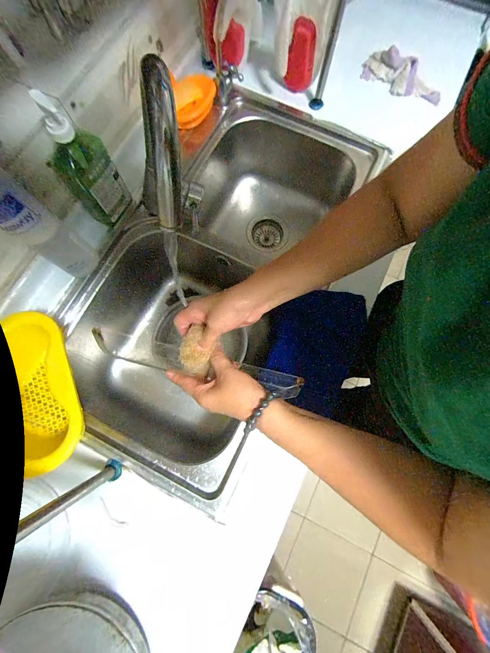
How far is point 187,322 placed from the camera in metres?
0.380

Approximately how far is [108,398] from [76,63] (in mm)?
596

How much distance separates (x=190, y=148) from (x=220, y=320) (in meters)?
0.478

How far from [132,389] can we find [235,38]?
75.8cm

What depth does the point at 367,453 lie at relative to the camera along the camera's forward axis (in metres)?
0.280

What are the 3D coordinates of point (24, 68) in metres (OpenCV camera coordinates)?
(-0.334, -0.392, 0.404)

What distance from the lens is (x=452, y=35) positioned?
677 mm

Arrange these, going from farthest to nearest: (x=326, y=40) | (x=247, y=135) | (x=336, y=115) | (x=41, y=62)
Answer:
(x=336, y=115), (x=247, y=135), (x=326, y=40), (x=41, y=62)

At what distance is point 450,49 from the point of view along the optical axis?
2.272ft

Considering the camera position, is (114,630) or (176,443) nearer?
(114,630)

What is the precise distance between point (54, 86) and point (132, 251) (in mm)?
261

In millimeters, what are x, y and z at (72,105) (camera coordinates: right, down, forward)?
(-268, -343, 413)

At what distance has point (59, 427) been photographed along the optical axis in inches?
16.45

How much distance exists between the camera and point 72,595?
351 mm

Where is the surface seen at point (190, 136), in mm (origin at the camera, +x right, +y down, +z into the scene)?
(-118, -411, 578)

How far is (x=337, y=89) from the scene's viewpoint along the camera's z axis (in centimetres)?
85.0

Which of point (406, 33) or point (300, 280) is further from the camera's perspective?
point (406, 33)

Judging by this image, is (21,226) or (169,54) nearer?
(21,226)

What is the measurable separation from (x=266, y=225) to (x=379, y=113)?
2.178ft

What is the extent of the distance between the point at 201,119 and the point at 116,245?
320mm

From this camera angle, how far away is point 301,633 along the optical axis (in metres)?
0.430

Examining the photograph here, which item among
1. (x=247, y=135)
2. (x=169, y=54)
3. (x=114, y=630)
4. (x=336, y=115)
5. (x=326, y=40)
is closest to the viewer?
(x=114, y=630)

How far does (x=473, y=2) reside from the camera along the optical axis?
0.634 m
